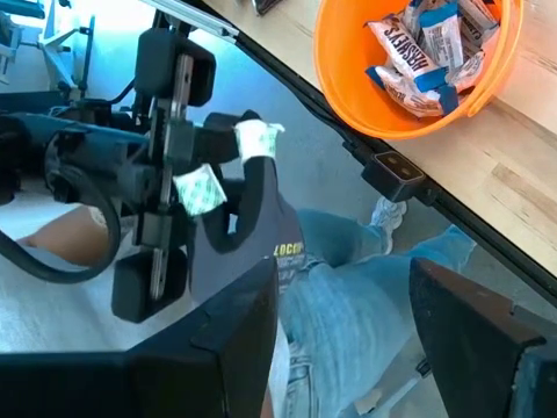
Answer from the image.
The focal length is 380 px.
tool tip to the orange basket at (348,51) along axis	26.2 cm
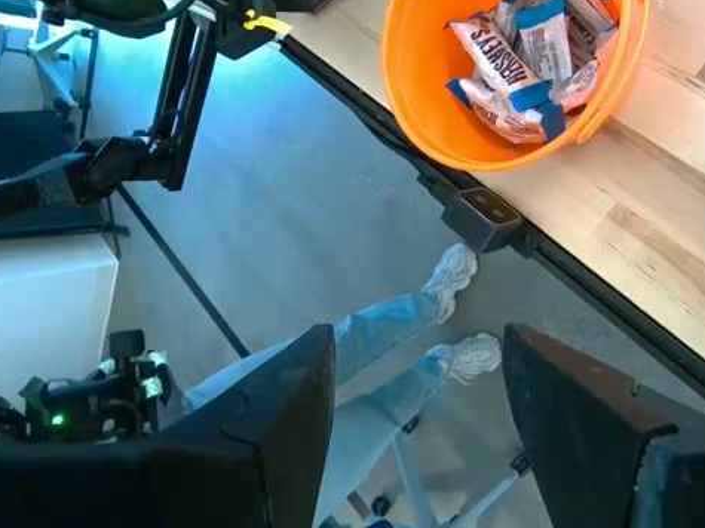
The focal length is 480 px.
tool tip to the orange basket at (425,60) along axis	26.2 cm
